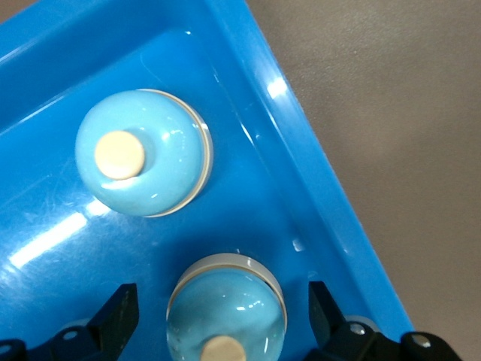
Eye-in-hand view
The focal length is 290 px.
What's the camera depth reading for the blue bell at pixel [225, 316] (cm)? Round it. The blue bell at pixel [225, 316] sits about 12 centimetres away.
